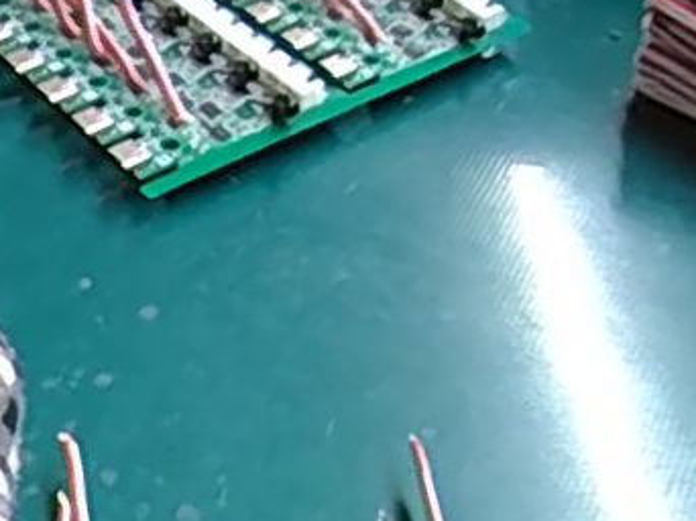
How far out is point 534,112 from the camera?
13.12 inches

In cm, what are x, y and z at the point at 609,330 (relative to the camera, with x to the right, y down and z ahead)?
(5.7, 1.5, 27.7)

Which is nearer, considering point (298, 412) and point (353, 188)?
point (298, 412)

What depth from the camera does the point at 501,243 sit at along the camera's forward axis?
0.289 m

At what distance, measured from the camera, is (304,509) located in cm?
23.4

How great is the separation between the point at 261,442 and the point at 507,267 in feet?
0.241

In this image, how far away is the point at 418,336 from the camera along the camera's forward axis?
270 mm

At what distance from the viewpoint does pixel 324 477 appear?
0.790 ft

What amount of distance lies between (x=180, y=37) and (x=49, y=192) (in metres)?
0.054

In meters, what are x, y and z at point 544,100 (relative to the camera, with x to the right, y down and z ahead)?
(0.052, -0.042, 0.336)

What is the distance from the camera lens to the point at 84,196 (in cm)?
31.1

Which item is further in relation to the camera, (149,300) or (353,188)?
(353,188)

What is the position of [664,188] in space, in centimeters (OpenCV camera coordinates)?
(7.7, -1.8, 31.0)

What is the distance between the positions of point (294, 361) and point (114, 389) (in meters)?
0.037

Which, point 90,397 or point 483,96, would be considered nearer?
point 90,397

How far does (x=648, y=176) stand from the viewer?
0.315m

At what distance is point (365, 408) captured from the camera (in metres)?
0.255

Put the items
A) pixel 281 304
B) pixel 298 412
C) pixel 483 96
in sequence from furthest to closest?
pixel 483 96
pixel 281 304
pixel 298 412

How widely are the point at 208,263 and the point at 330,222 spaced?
30mm

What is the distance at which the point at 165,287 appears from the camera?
280mm

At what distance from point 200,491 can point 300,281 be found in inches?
2.45

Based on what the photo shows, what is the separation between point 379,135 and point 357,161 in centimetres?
1.4

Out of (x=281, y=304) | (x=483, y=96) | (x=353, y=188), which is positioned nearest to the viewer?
(x=281, y=304)
